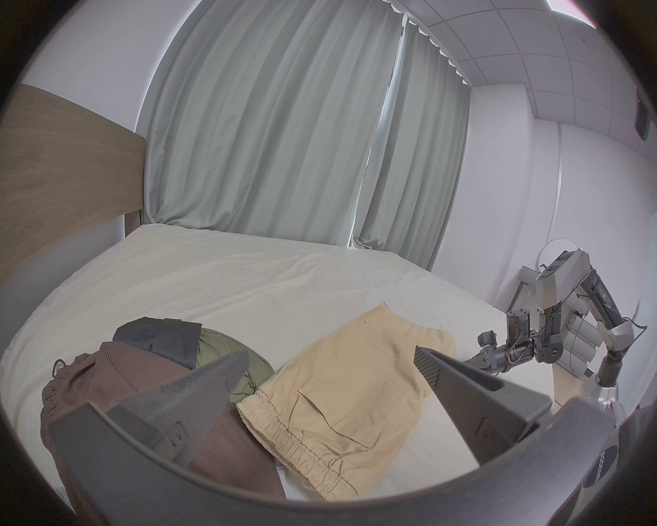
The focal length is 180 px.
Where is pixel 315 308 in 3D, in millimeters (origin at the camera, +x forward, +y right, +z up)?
(469, -34, -122)

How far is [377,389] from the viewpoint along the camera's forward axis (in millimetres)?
241

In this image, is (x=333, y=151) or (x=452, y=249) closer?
(x=333, y=151)

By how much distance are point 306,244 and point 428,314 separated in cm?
84.7

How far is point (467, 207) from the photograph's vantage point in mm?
1709

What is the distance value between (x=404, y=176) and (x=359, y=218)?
585 millimetres

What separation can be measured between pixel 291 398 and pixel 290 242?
3.294 ft

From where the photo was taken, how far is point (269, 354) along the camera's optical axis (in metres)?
0.28

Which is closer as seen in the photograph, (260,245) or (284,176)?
(260,245)

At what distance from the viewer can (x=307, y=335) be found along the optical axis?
0.36m

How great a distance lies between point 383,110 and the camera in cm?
109.6

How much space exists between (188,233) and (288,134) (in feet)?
2.62

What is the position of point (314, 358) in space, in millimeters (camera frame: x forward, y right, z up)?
(254, -20, -148)

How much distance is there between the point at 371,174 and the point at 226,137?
3.382 ft

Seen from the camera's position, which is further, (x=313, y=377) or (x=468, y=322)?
(x=468, y=322)

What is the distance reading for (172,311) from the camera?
281 millimetres

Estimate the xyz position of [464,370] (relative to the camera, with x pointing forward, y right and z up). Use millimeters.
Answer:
(56, 58, -45)

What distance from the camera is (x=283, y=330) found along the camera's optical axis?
13.88 inches

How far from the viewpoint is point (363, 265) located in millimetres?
1000

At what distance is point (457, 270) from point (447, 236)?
432 millimetres

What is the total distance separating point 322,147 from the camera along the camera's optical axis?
1039 mm

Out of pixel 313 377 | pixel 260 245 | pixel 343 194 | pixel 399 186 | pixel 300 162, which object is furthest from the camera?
pixel 399 186

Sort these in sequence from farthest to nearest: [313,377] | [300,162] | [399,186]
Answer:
[399,186], [300,162], [313,377]
